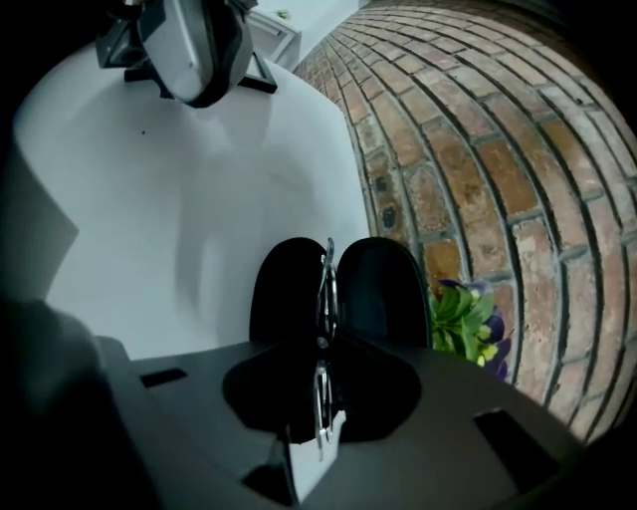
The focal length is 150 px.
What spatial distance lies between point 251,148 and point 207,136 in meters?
0.046

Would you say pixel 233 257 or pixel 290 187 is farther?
pixel 290 187

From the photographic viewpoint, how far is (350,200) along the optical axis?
0.230 m

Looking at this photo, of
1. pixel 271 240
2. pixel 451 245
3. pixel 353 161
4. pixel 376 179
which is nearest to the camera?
pixel 271 240

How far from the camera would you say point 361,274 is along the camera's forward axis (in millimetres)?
121

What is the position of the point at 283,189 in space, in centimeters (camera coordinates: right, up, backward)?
(-4.0, 6.7, -15.0)

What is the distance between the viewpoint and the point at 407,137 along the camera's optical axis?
0.198 metres

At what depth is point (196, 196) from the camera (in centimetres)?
9.3

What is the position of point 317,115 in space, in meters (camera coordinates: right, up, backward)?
(-0.008, 0.266, -0.229)

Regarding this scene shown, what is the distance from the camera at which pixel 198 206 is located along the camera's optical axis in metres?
0.094

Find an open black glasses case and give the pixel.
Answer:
(383, 290)

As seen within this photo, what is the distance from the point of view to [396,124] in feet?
0.694

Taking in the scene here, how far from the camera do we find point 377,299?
11.1cm

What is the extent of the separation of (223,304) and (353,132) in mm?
400

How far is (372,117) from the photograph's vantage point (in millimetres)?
252

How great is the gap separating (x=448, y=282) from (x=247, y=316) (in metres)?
0.216

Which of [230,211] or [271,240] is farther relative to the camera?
[271,240]

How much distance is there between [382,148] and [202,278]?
1.060 ft
